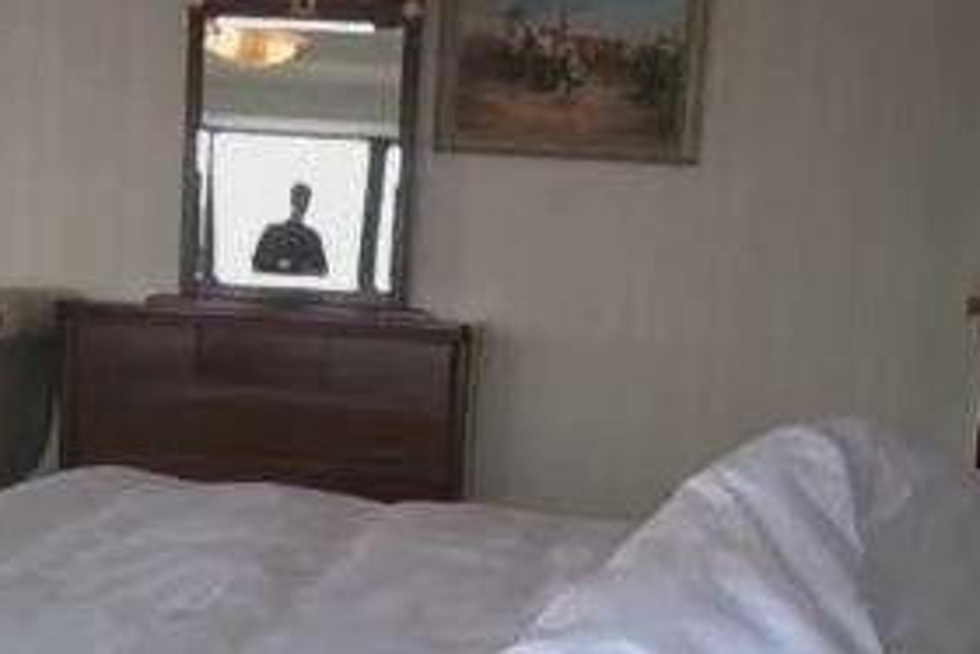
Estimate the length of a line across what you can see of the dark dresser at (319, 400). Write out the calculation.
Real span ≈ 115.1 cm
Edge pixels: (60, 385), (468, 410)
Span in the image = √((468 - 60)² + (410 - 385)²) = 409 px
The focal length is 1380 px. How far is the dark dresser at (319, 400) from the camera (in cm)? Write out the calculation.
Depth = focal length × real span / span in the image = 1380 × 115.1 / 409 = 388.4 cm
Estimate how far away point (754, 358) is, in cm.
424.4
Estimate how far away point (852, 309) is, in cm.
420.7
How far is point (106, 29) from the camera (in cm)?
416.7
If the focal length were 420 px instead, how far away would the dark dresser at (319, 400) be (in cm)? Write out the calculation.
Depth = focal length × real span / span in the image = 420 × 115.1 / 409 = 118.2 cm
